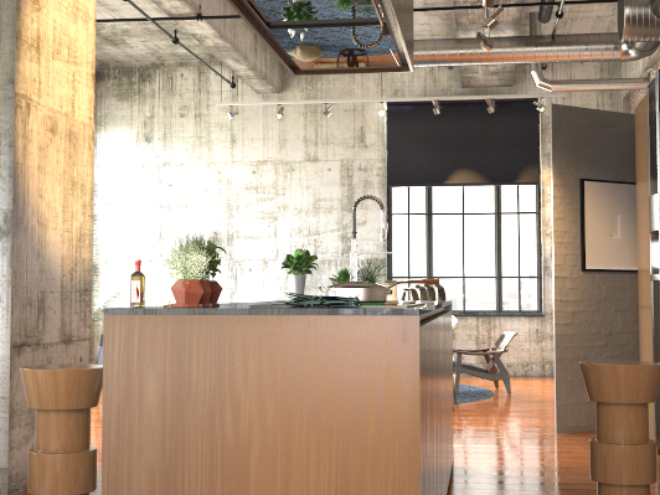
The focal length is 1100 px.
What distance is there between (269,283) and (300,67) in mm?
12549

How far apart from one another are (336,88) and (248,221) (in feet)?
8.72

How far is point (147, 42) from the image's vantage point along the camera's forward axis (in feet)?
56.6

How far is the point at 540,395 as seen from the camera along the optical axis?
563 inches

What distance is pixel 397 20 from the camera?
15.7ft

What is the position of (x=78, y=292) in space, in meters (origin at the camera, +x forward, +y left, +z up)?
(8.36, 1.91, -0.34)

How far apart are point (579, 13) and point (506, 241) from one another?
4048 mm

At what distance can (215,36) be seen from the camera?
562 inches

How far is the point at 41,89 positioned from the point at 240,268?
1083 cm

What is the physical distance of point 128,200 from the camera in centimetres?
1869

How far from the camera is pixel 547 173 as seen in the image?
58.2 feet

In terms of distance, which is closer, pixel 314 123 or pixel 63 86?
pixel 63 86

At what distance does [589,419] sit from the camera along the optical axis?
10.6 meters

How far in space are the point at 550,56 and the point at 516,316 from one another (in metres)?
5.38

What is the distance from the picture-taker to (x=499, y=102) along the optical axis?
17762mm

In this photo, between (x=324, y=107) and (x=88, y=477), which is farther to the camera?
(x=324, y=107)

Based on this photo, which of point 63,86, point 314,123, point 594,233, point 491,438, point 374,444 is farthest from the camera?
point 314,123

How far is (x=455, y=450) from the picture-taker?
364 inches

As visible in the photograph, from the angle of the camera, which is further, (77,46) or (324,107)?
(324,107)

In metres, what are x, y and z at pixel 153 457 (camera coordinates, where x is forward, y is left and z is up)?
(4.29, 0.69, -0.81)

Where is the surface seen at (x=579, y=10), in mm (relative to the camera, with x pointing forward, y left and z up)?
(15369, -3501, 3322)

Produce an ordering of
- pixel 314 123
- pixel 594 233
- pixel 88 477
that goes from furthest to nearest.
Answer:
pixel 314 123 → pixel 594 233 → pixel 88 477

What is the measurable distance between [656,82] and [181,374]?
219 inches
